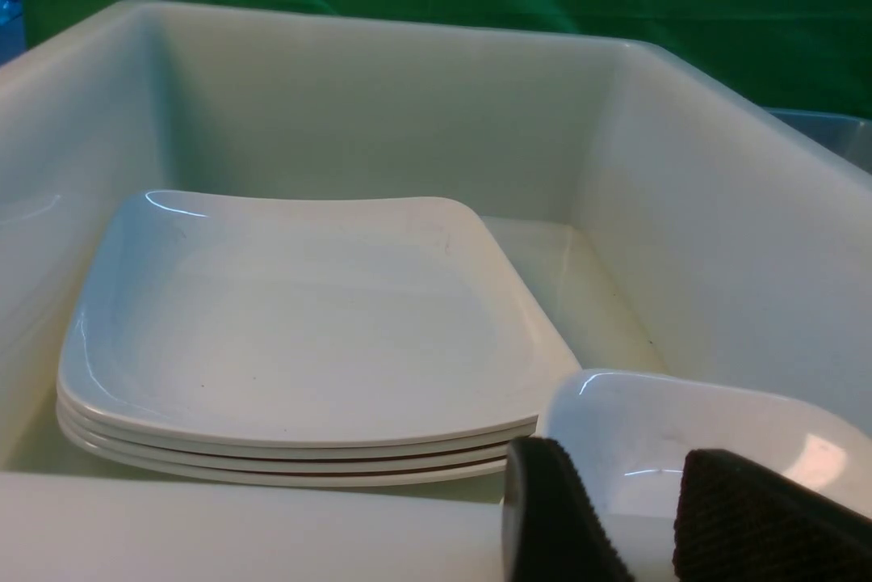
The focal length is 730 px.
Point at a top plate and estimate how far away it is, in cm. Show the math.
Pixel: (292, 322)
Opposite edges: (75, 314), (553, 327)
Apparent span = sqrt((553 - 75)^2 + (327 - 314)^2) = 478 px
Real span: about 23.3 cm
Depth = focal length * real span / apparent span = 730 * 23.3 / 478 = 35.6 cm
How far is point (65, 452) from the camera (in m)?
0.333
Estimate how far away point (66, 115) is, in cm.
38.4
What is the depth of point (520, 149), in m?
0.561
